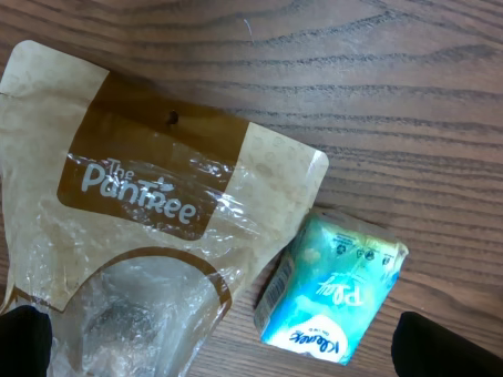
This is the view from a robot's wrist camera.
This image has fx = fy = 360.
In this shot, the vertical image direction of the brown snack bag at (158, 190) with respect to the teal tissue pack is up.
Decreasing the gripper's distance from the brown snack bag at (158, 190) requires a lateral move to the left.
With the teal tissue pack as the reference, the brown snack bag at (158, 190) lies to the left in the picture.
